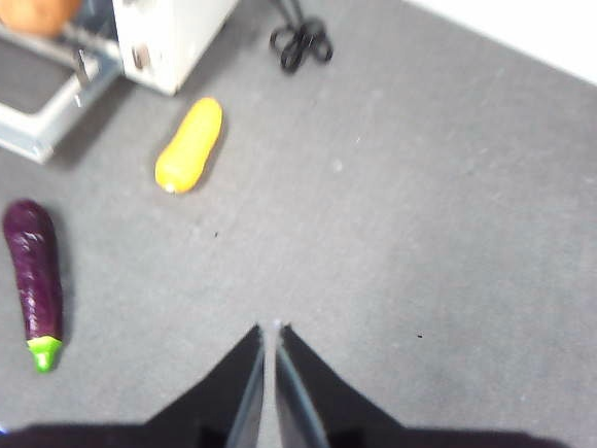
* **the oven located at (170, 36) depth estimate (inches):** 18.7
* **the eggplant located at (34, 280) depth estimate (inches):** 16.6
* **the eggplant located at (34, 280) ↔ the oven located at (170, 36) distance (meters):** 0.274
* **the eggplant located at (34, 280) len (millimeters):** 156
